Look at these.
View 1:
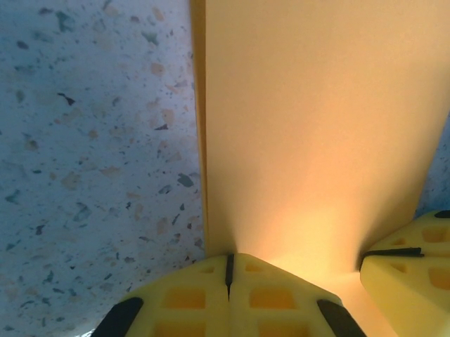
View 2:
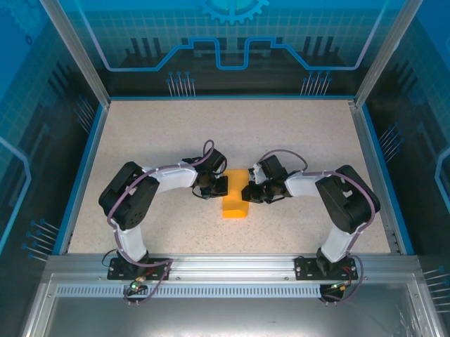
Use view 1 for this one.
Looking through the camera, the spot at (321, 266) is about 11 cm away.
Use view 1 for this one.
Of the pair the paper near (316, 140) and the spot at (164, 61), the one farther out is the paper near (316, 140).
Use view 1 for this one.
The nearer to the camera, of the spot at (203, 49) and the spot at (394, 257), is the spot at (203, 49).
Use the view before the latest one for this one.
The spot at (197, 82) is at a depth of 7 cm.
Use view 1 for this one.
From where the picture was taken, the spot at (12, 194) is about 6 cm away.
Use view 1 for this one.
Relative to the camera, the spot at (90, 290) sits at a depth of 8 cm.
